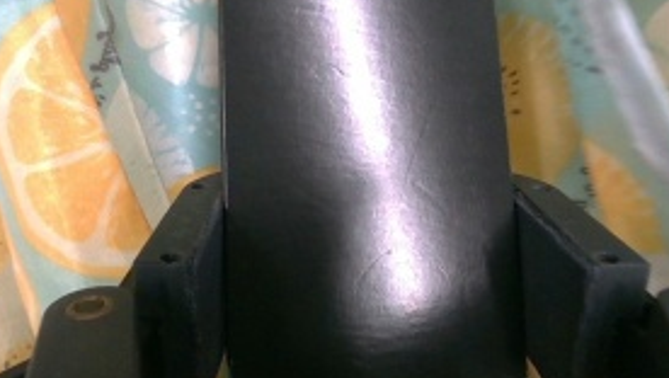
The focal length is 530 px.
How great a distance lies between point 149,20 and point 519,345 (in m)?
0.12

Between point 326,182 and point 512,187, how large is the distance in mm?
33

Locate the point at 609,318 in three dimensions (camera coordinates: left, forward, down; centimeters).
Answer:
(-3.7, 7.2, 1.8)

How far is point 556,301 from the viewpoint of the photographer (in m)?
0.08

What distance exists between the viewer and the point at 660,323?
0.217 feet

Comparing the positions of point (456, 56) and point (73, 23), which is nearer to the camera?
point (456, 56)

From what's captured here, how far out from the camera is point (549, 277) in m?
0.08

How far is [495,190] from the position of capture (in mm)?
92

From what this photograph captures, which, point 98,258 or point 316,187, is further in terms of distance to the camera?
point 98,258

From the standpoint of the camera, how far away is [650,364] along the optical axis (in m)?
0.07

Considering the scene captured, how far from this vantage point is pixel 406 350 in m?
0.09

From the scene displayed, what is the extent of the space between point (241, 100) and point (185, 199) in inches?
0.78

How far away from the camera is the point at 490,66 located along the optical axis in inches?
3.79

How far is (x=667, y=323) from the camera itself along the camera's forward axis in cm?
6.5

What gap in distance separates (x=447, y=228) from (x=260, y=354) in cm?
3.7

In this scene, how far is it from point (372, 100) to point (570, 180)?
0.170 feet

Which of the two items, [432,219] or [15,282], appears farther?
[15,282]

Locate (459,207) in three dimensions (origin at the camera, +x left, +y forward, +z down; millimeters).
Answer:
(-21, 91, 3)

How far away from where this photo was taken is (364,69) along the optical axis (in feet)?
0.31

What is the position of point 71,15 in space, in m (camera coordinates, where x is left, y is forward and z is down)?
(0.068, 0.133, -0.045)

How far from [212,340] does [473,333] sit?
4.2 centimetres
